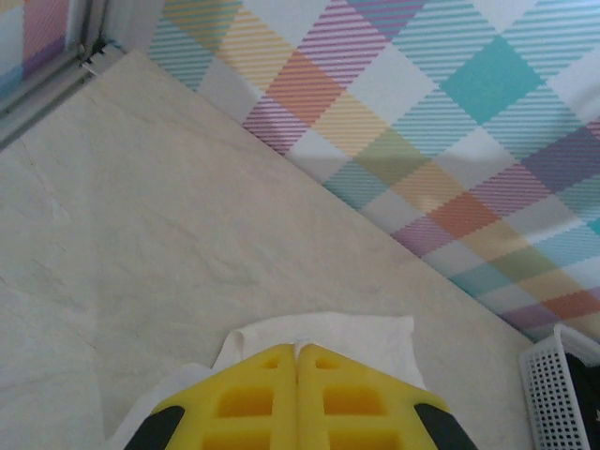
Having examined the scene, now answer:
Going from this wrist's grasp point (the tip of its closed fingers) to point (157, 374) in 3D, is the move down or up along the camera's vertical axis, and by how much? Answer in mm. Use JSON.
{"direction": "down", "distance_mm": 120}

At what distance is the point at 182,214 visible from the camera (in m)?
0.478

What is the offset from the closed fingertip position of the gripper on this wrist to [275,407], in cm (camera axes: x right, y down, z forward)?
(-0.4, -0.3, -2.8)

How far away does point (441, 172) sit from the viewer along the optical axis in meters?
0.583

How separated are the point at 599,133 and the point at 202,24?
21.52 inches

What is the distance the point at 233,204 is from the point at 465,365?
509 mm

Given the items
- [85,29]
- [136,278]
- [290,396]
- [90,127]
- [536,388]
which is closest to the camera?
[290,396]

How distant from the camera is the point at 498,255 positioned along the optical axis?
2.263 ft

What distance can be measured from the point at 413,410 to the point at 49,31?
605 millimetres

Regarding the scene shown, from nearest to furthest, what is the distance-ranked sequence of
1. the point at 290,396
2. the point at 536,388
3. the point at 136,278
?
1. the point at 290,396
2. the point at 136,278
3. the point at 536,388

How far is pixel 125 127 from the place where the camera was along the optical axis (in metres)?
0.487

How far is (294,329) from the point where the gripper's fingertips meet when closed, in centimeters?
42.0

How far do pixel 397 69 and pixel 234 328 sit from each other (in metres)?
0.393

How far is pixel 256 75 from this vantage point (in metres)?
0.537

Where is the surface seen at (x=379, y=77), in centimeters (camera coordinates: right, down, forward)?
(11.4, -20.1, 49.5)

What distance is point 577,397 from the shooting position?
68.0 cm

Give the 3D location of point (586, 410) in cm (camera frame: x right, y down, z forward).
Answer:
(53.5, 33.7, 67.0)

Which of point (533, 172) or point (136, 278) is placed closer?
point (136, 278)

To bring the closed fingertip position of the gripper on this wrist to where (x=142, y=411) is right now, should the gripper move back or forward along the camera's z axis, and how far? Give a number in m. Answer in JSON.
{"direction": "forward", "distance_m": 0.268}

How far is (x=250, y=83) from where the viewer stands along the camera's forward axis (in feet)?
1.804

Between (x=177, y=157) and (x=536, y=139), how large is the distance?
19.61 inches

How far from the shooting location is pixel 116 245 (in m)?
0.415

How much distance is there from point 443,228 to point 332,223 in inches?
8.38

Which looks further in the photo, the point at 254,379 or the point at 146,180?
the point at 146,180

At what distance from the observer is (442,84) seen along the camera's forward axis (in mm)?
480

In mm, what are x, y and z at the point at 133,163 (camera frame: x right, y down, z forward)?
(-207, -81, 471)
